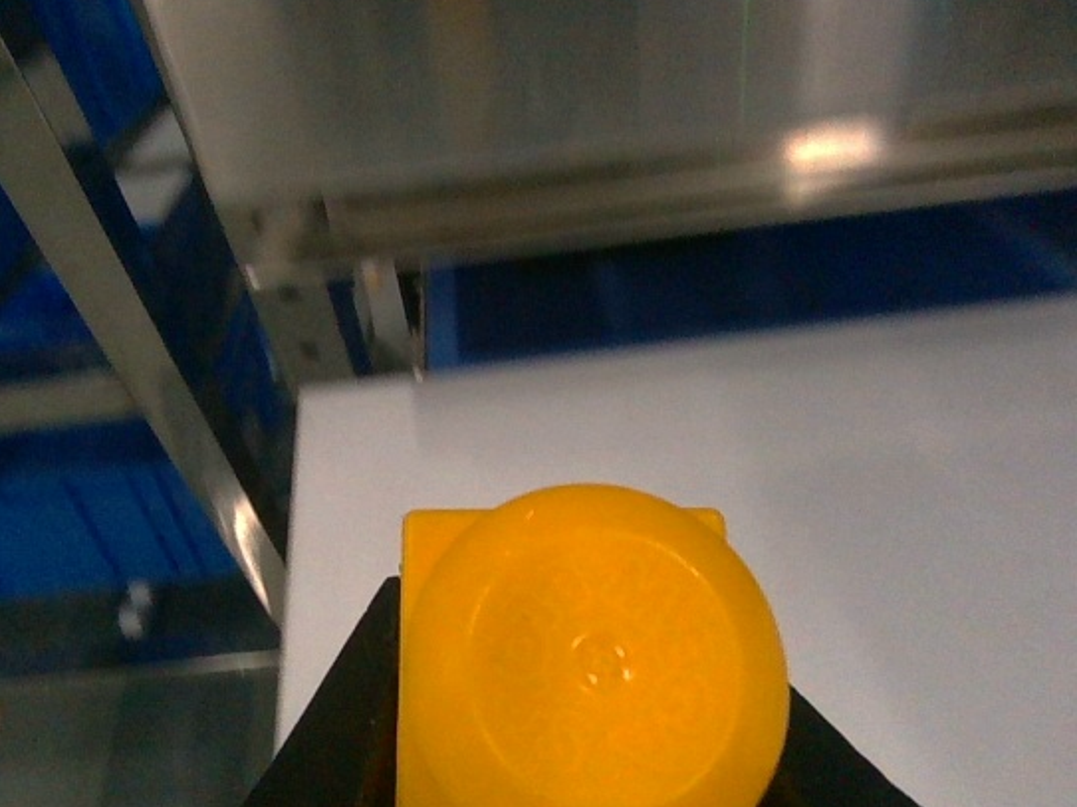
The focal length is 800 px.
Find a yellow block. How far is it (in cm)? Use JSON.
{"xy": [592, 685], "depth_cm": 6.2}
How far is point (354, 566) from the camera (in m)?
0.29
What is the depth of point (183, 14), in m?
0.21
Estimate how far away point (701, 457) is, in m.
0.31
